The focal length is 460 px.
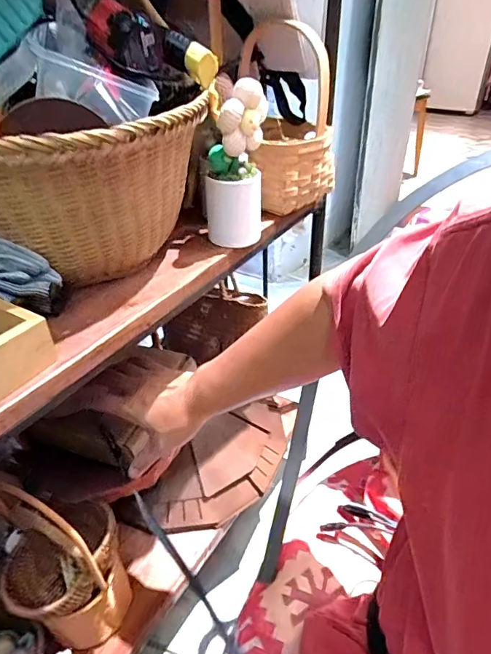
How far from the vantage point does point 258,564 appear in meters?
0.946

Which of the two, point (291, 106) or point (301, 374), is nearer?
point (301, 374)

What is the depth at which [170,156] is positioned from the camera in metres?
0.437

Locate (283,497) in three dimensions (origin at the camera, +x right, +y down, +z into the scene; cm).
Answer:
(5.0, 22.9, 61.0)

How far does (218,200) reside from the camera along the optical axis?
20.86 inches

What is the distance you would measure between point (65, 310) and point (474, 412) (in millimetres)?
366

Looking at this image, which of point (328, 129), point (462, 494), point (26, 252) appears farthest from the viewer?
point (328, 129)

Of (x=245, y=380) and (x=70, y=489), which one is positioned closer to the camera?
(x=245, y=380)

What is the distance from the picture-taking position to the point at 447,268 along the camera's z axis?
23.8 centimetres

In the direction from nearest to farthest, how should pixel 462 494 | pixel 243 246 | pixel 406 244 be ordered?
1. pixel 462 494
2. pixel 406 244
3. pixel 243 246

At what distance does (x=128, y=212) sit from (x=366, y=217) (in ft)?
5.820

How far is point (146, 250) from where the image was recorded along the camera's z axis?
1.628 feet

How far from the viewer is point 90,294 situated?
47.1cm

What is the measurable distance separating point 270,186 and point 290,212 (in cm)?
5.0

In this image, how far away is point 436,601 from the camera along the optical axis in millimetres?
273

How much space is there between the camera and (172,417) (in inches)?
21.12

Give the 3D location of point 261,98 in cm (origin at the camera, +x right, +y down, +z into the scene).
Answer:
(1.6, -23.4, 47.3)

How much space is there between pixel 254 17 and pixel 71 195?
38.0 cm

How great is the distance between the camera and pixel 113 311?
45.5cm

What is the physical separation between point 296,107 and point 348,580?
64.8 centimetres

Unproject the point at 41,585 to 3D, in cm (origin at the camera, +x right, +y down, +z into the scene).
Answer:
(-27.6, 35.1, 61.7)

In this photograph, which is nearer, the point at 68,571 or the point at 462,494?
the point at 462,494

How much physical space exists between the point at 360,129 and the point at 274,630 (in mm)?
1788
